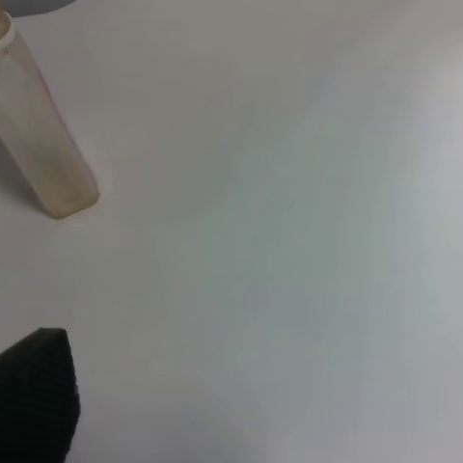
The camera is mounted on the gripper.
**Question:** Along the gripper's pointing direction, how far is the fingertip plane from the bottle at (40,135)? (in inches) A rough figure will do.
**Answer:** 14

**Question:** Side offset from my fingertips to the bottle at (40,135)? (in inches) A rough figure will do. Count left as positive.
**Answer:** 8

